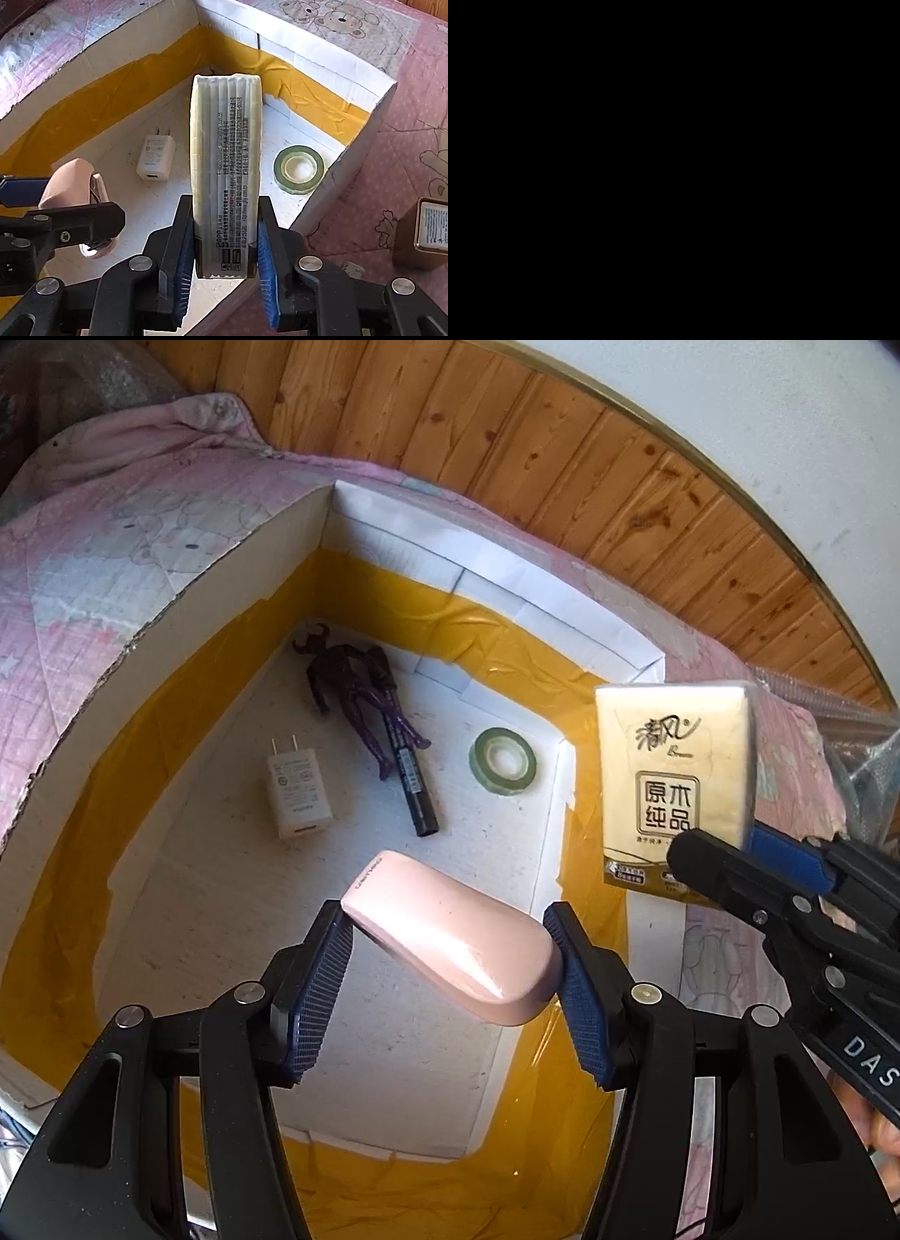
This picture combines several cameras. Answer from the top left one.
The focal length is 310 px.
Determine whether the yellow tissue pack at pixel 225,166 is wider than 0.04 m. no
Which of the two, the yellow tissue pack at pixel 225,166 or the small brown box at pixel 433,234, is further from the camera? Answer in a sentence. Of the yellow tissue pack at pixel 225,166 and the small brown box at pixel 433,234, the one sitting further away is the small brown box.
